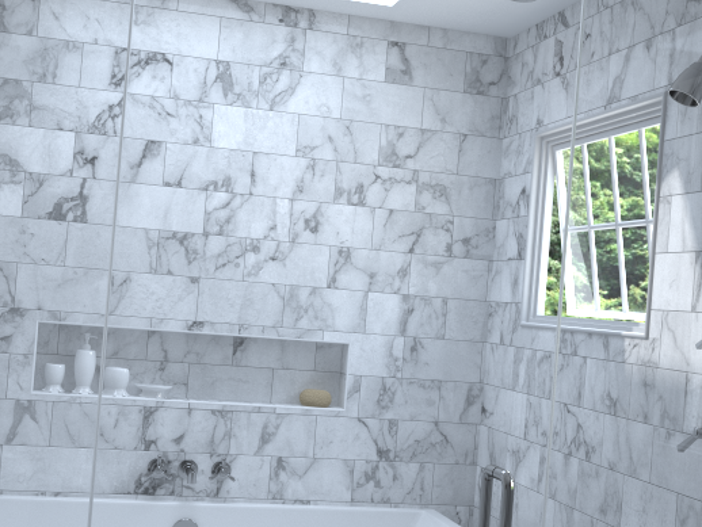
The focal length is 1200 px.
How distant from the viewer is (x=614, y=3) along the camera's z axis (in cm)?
691

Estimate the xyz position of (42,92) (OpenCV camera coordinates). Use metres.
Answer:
(-1.71, -0.95, 6.79)

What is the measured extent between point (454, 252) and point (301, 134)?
111 centimetres

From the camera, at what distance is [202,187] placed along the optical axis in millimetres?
6661

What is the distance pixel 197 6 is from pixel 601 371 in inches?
128

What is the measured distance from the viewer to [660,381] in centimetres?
554

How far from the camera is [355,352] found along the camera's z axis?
638 cm

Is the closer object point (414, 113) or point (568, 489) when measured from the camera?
point (568, 489)

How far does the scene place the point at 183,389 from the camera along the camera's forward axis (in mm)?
6212

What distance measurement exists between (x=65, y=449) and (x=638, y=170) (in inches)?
130

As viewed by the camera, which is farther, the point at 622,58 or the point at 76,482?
the point at 622,58

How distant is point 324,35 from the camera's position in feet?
23.7

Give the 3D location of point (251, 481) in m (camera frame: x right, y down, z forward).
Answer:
(-0.49, 1.08, 5.96)

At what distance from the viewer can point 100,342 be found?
20.6 feet

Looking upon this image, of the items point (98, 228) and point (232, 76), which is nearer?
point (98, 228)

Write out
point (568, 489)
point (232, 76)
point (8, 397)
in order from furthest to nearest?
point (232, 76) → point (8, 397) → point (568, 489)

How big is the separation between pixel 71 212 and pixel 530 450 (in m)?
2.73

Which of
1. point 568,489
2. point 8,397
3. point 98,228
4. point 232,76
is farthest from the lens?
point 232,76

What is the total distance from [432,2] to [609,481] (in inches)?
124

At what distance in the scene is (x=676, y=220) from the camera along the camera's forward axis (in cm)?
596

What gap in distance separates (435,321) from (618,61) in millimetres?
1788

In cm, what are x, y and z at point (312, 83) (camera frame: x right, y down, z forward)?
(-22, -105, 708)

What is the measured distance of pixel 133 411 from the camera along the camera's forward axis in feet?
19.8
